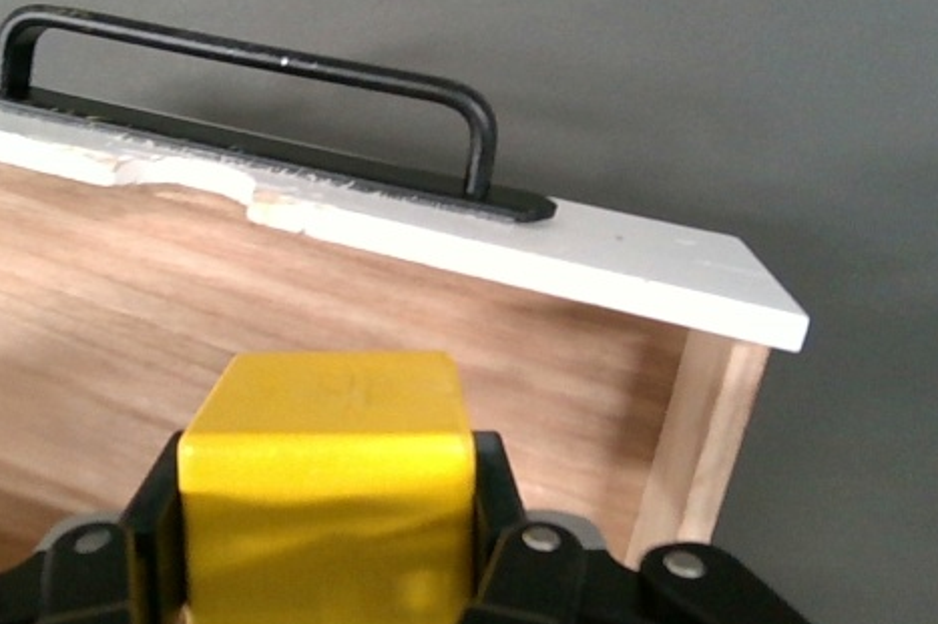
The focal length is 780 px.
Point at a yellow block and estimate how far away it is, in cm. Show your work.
Position in the image: (328, 466)
Edges: (185, 518), (471, 518)
Apparent span = 471 - 185 = 286 px
Physical span ≈ 4.7 cm
Depth = focal length * physical span / apparent span = 780 * 4.7 / 286 = 12.8 cm
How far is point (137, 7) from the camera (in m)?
0.39
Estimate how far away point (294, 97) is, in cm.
38.4
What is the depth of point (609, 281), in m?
0.19
